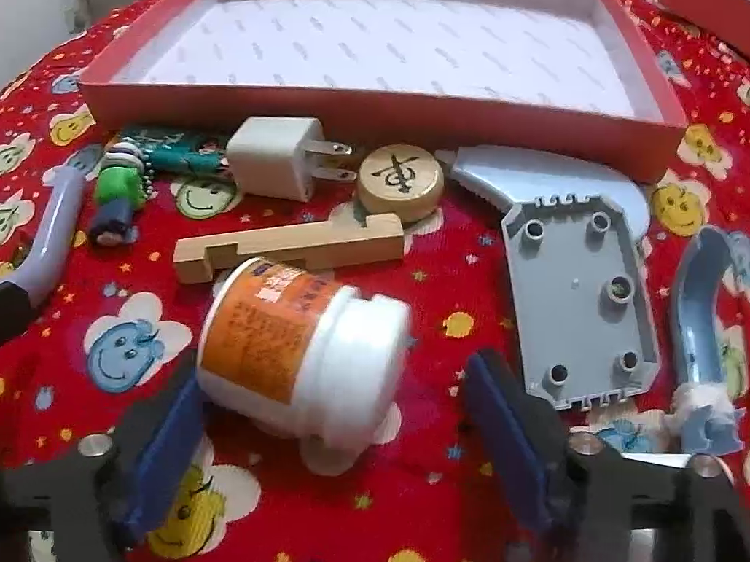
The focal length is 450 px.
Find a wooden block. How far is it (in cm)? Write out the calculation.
Pixel: (312, 246)
Opposite edges: (173, 263), (402, 235)
Apparent size = sqrt((402 - 173)^2 + (263 - 235)^2) = 231 px
Real size: about 7.4 cm
Distance = focal length * real size / apparent size = 450 * 7.4 / 231 = 14.4 cm
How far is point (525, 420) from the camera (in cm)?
8.1
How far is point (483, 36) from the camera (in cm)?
23.1
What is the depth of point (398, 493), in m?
0.103
